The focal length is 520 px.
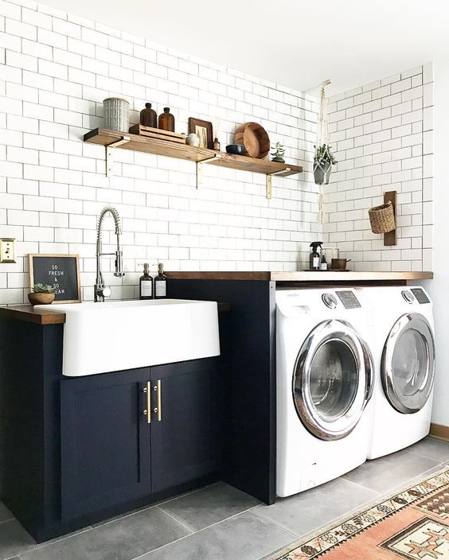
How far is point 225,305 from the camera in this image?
2.75m

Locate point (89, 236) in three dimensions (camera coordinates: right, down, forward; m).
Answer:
(-0.80, -0.26, 3.05)

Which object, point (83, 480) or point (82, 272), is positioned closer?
point (83, 480)

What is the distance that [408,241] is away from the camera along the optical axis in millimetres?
3771

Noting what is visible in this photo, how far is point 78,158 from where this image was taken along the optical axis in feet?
9.87

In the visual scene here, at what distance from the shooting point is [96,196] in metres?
3.08

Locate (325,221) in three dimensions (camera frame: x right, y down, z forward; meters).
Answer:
(0.85, -0.49, 4.37)

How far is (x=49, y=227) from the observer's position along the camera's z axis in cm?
290

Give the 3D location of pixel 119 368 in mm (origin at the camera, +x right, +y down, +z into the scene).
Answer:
(-475, 400, 2328)

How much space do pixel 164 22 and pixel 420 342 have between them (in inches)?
101

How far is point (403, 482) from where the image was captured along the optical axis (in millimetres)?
2828

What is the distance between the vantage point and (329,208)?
4344 mm

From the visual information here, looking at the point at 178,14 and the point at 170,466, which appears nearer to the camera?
the point at 170,466

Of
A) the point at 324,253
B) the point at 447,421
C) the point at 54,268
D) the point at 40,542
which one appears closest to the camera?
the point at 40,542

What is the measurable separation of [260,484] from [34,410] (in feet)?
3.80

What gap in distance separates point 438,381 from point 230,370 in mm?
1665

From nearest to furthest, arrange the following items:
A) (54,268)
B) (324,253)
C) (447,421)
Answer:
(54,268)
(447,421)
(324,253)

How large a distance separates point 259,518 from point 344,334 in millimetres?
1022

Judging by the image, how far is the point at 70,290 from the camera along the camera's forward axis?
2955mm

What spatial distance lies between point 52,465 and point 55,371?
40 centimetres

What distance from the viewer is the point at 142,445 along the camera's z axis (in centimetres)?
245

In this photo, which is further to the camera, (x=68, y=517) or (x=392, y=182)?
(x=392, y=182)

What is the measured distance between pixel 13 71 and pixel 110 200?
2.81 ft
